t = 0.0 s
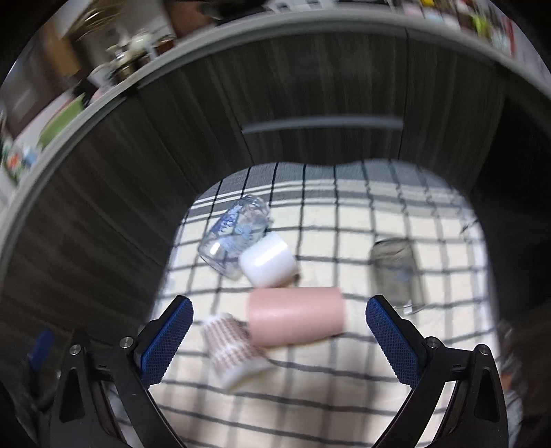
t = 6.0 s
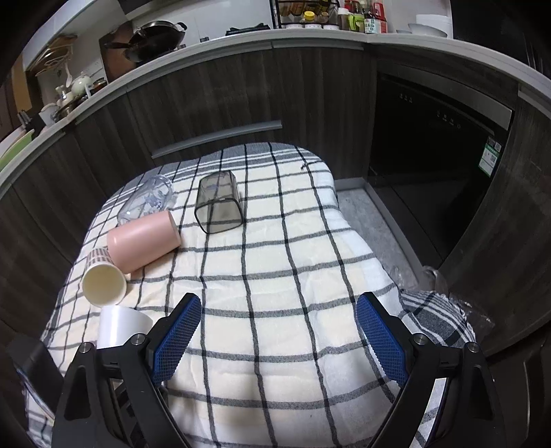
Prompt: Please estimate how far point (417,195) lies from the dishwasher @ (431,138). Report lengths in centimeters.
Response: 21.8 cm

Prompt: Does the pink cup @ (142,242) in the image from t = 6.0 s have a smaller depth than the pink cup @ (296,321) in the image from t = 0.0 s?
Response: no

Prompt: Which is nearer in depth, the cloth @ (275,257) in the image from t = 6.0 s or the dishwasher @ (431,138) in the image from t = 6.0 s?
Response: the cloth

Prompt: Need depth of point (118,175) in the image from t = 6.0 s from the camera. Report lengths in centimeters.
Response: 79.0 cm

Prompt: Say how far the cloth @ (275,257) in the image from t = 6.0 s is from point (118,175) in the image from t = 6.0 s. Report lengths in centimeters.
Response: 99.2 cm

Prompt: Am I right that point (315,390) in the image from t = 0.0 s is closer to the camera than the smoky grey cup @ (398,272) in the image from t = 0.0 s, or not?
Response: yes

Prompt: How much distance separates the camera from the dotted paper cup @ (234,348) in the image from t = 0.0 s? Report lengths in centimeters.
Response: 20.8 cm

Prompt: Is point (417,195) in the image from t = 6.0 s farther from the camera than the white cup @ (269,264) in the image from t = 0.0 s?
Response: yes

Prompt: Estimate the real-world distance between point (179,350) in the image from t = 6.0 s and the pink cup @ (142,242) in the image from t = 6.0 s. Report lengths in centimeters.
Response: 22.7 cm

